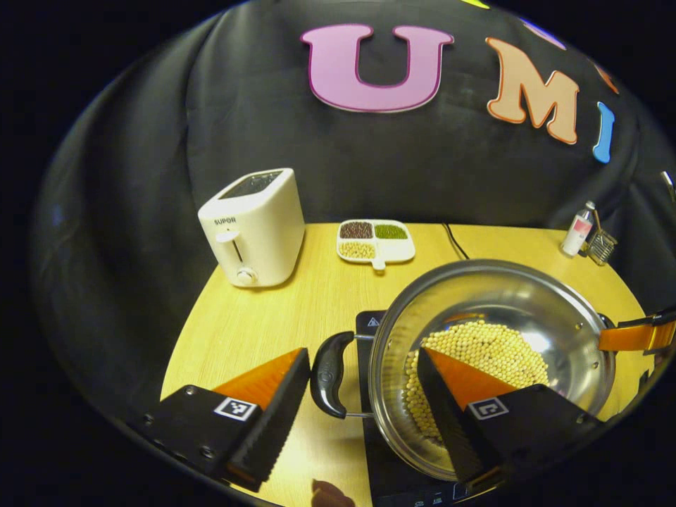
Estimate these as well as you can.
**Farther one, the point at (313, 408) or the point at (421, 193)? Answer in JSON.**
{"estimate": "point at (421, 193)"}

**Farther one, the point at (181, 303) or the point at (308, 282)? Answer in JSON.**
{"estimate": "point at (181, 303)"}

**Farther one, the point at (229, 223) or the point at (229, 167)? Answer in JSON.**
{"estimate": "point at (229, 167)"}

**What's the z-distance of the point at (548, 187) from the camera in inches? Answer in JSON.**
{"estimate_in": 15.4}

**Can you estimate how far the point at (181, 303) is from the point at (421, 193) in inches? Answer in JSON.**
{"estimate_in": 25.1}

